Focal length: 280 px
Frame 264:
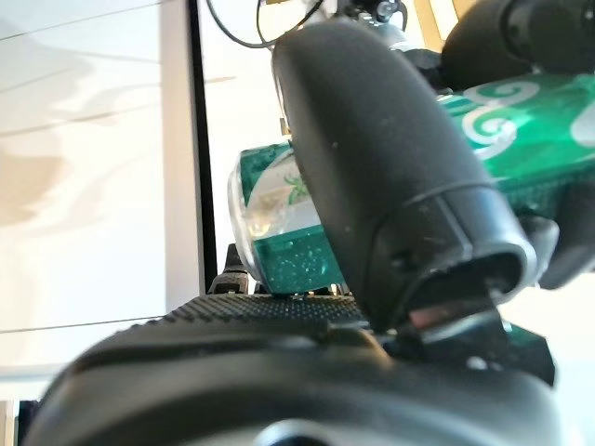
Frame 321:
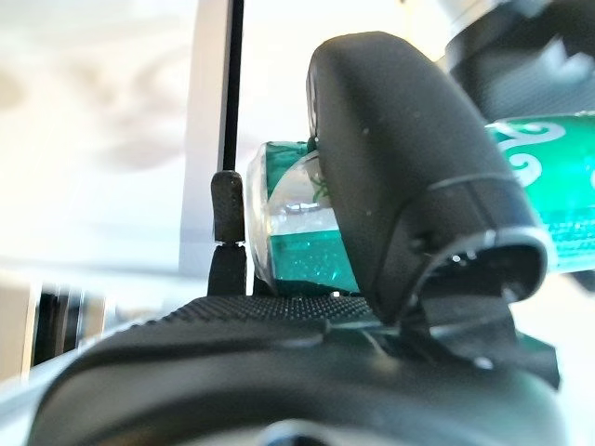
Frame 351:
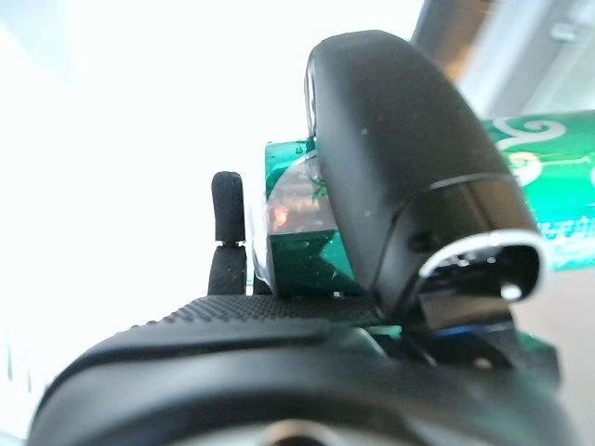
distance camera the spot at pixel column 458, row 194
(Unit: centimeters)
4.7

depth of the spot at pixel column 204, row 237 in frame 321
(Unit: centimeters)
30.3

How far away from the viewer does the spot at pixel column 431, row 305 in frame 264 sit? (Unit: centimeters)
5.5

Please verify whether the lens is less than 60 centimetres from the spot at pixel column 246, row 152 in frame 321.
yes

